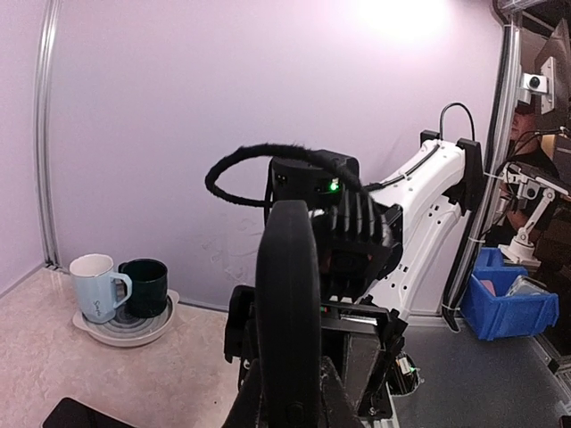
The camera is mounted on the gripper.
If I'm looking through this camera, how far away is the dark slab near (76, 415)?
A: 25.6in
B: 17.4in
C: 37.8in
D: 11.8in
D
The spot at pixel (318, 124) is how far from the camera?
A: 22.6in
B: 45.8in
A
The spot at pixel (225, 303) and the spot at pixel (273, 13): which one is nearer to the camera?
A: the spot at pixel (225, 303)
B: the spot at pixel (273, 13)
B
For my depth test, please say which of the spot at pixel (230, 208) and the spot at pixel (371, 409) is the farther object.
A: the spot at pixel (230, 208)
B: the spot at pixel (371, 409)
A
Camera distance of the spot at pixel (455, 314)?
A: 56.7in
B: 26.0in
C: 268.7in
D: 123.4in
B
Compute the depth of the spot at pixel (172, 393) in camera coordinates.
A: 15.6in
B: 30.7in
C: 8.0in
A
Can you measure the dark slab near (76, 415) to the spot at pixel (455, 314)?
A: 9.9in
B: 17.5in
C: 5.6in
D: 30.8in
D
